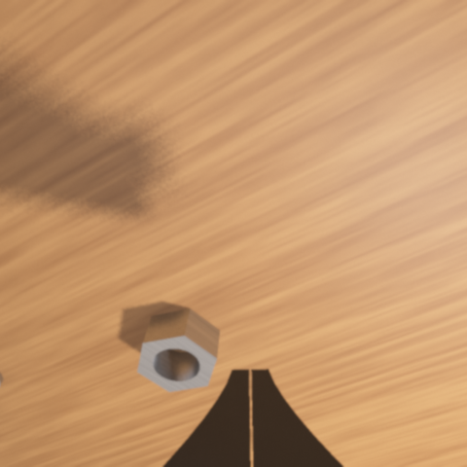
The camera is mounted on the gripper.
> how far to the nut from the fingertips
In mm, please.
105 millimeters
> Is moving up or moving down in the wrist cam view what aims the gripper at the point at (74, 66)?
up
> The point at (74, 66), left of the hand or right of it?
left
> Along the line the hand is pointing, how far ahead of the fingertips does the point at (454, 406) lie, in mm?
75 millimeters
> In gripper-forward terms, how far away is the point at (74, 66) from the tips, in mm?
75 millimeters
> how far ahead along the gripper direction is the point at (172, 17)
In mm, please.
73 millimeters
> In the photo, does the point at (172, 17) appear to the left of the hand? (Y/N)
Y
